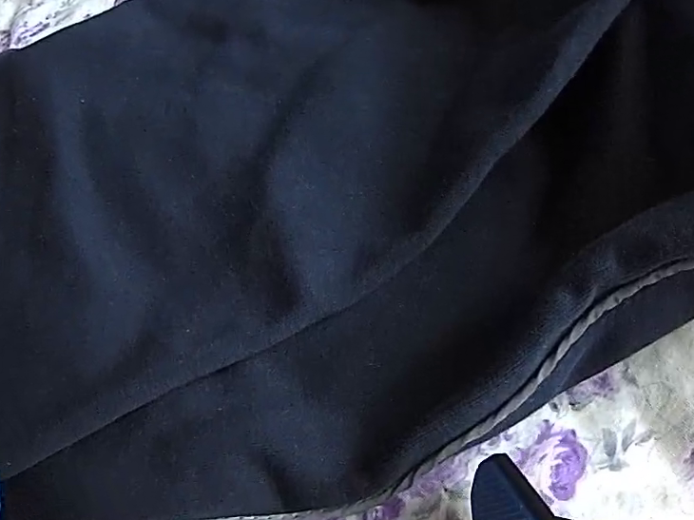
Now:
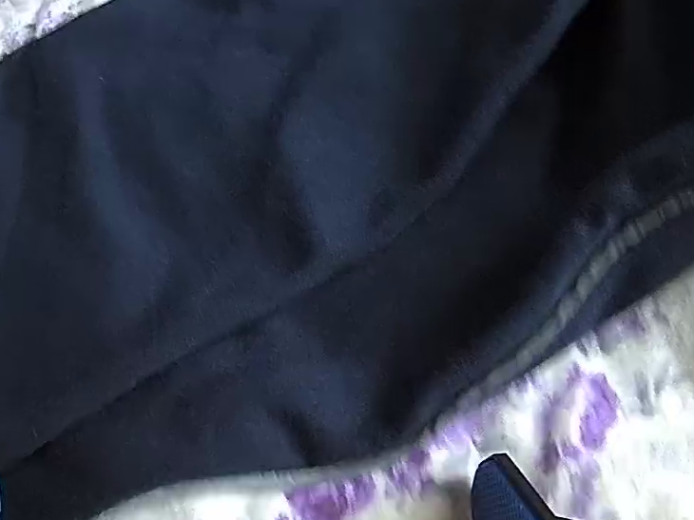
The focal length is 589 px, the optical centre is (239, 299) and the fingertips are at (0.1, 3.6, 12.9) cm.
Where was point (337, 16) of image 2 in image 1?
[328, 59]
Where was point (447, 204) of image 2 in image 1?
[428, 259]
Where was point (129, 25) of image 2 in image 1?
[113, 46]
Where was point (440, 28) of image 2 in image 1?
[430, 79]
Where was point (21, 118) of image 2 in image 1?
out of view
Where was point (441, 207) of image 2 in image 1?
[423, 262]
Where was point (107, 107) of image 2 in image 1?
[88, 132]
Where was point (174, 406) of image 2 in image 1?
[153, 447]
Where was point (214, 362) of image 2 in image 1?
[194, 404]
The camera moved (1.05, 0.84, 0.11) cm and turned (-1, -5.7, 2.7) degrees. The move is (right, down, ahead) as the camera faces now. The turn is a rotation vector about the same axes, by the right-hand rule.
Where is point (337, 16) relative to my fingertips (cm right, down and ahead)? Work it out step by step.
Same point in image 1: (328, 59)
Lens distortion: too large to triangulate
Depth by eye ≈ 17.1 cm
Right of the camera ≈ 3.1 cm
Down from the camera ≈ -9.1 cm
From the fingertips = (right, down, depth) − fingertips = (3.1, -9.1, 17.1) − (0.1, 3.6, 12.9) = (3.0, -12.7, 4.2) cm
Would the fingertips close on that exact spot? no
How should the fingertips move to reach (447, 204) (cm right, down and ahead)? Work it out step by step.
Same point in image 1: (428, 259)
Lens distortion: small
Without the rotation = (428, 259) rotated by (1, 5.7, -2.7) degrees = (493, 236)
Parallax in x = 493 − 447 = 46 px
Pixels from centre = 493 − 239 = 254 px
Depth = (focal length × move right − pixels from centre × move ahead) / parallax = (589 × 1.05 − 254 × 0.11) / 46 = (618.45 − 27.94) / 46 = 590.51 / 46 = 12.8 cm
Right of the camera ≈ 4.8 cm
Down from the camera ≈ -2.2 cm
From the fingertips = (right, down, depth) − fingertips = (4.8, -2.2, 12.8) − (0.1, 3.6, 12.9) = (4.7, -5.8, -0.1) cm
Would the fingertips close on that exact spot? no
